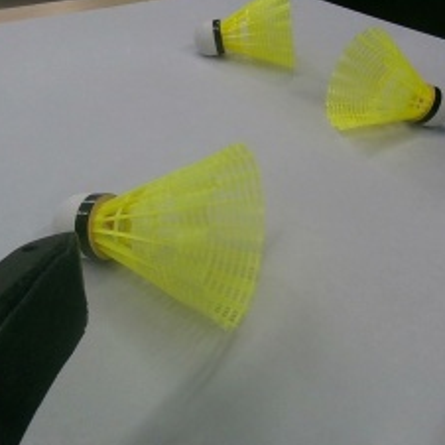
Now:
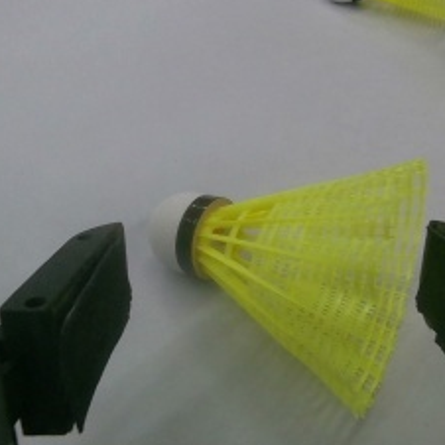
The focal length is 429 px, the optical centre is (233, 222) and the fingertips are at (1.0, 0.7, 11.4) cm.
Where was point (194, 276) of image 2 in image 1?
[94, 256]
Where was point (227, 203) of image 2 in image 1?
[113, 197]
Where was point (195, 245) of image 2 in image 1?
[91, 230]
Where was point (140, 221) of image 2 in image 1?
[44, 221]
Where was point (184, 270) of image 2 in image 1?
[85, 254]
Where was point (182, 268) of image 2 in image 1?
[83, 252]
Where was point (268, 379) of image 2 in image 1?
[159, 324]
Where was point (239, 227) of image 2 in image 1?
[121, 210]
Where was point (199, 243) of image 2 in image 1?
[94, 227]
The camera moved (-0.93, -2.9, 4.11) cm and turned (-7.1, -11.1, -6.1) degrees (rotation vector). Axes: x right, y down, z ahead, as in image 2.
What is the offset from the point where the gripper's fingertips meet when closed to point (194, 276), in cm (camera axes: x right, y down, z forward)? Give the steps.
Same point in image 1: (94, 256)
Lens distortion: small
Corrected for the turn = (94, 256) rotated by (7.1, 11.1, 6.1) degrees = (182, 192)
Disparity in y = 192 - 276 = -84 px
Pixels from centre = 192 - 222 = -30 px
Depth = (focal length * move down - pixels from centre * move ahead) / disparity = (429 * (-2.9) - (-30) * 4.11) / (-84) = (-1244.1 - (-123.3)) / (-84) = -1120.8 / (-84) = 13.3 cm
Right of the camera = (x - centre x) * depth / focal length = (194 - 233) * 13.3 / 429 = -1.2 cm
Down from the camera = (y - centre y) * depth / focal length = (276 - 222) * 13.3 / 429 = 1.7 cm
From the fingertips = (right, down, depth) - fingertips = (-1.2, 1.7, 13.3) - (1.0, 0.7, 11.4) = (-2.2, 1.0, 1.9) cm
Would closing now pinch that exact spot? no
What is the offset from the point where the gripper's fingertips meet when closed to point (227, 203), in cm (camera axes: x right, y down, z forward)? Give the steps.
Same point in image 1: (113, 197)
Lens distortion: small
Corrected for the turn = (113, 197) rotated by (7.1, 11.1, 6.1) degrees = (204, 137)
Disparity in y = 137 - 203 = -66 px
Pixels from centre = 137 - 222 = -85 px
Depth = (focal length * move down - pixels from centre * move ahead) / disparity = (429 * (-2.9) - (-85) * 4.11) / (-66) = (-1244.1 - (-349.35)) / (-66) = -894.75 / (-66) = 13.6 cm
Right of the camera = (x - centre x) * depth / focal length = (227 - 233) * 13.6 / 429 = -0.2 cm
Down from the camera = (y - centre y) * depth / focal length = (203 - 222) * 13.6 / 429 = -0.6 cm
From the fingertips = (right, down, depth) - fingertips = (-0.2, -0.6, 13.6) - (1.0, 0.7, 11.4) = (-1.2, -1.3, 2.2) cm
Would closing now pinch that exact spot? no
